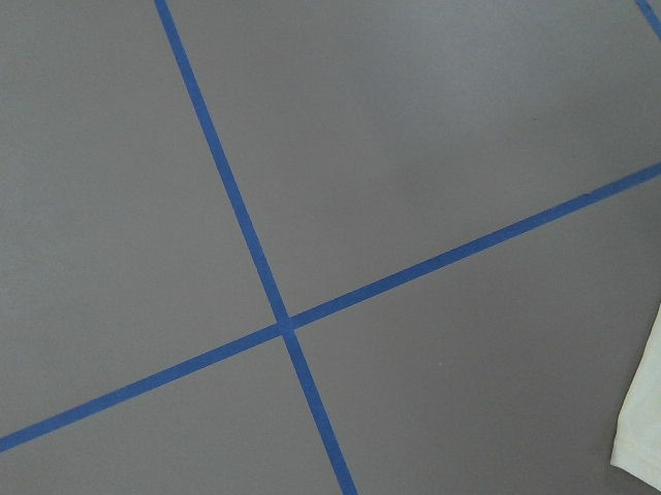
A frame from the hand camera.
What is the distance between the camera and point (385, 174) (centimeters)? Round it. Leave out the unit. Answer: 39
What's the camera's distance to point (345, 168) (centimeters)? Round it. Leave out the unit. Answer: 39
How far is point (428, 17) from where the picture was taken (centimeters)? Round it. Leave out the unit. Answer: 42
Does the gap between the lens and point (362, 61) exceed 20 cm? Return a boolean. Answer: True
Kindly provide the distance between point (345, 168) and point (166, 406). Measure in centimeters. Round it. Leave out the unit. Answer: 23
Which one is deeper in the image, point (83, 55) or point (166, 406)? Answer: point (83, 55)
